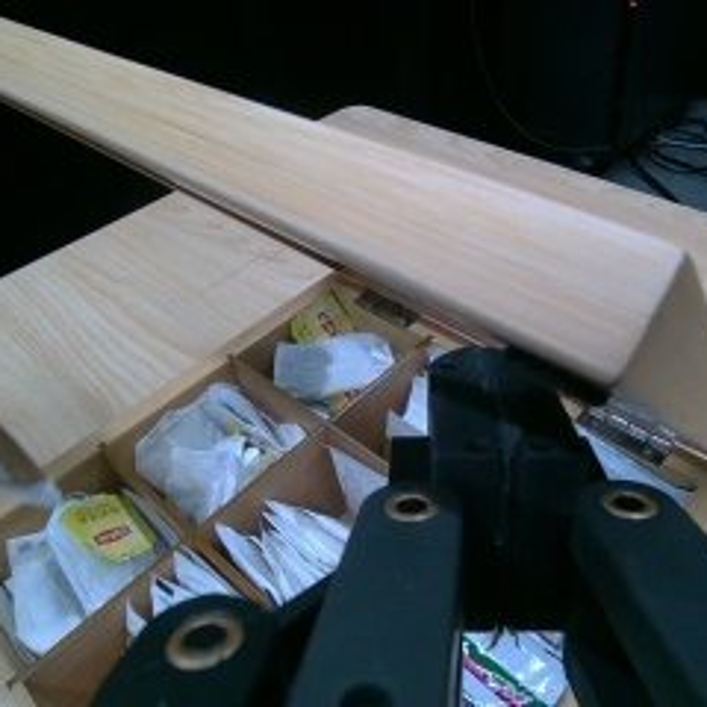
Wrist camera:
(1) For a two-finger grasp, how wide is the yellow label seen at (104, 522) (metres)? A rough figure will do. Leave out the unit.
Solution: 0.02
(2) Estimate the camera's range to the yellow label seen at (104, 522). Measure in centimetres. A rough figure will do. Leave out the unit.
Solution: 26
